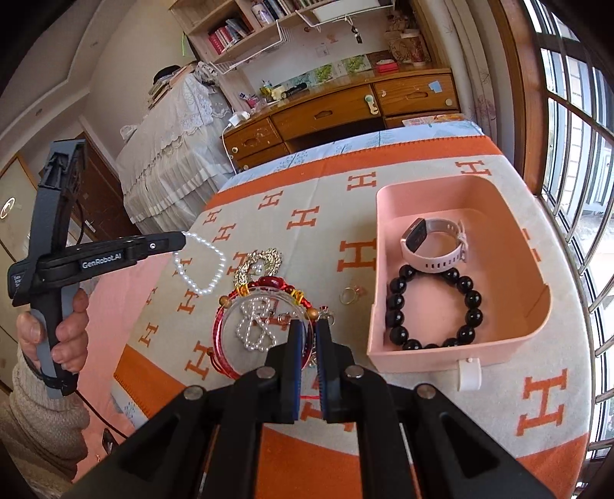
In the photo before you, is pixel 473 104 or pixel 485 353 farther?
pixel 473 104

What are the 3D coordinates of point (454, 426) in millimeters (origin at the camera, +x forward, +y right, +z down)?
(48, 44, 49)

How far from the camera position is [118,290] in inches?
36.83

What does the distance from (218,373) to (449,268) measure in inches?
9.94

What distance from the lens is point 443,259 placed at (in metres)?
0.165

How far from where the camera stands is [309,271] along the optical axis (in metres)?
0.266

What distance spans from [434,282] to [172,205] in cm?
177.5

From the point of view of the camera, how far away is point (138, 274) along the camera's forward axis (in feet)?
2.935

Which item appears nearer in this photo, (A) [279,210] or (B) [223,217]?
(A) [279,210]

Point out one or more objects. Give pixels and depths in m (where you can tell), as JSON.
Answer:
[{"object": "pearl bracelet", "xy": [200, 269]}, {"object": "blanket", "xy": [545, 407]}, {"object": "watch", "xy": [434, 246], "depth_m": 0.210}, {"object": "black bead bracelet", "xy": [434, 311]}, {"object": "ring", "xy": [349, 296]}, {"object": "red cord bracelet", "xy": [226, 338]}]

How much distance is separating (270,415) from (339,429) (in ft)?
0.379

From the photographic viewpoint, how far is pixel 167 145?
1.214 m

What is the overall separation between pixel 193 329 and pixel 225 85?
1449 mm

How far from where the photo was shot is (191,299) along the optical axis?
33.5 cm

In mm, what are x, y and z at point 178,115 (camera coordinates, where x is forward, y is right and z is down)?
(1083, -806, -933)

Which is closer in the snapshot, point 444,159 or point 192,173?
point 444,159

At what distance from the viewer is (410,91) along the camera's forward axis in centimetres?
66.4

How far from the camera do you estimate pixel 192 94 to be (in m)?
0.994
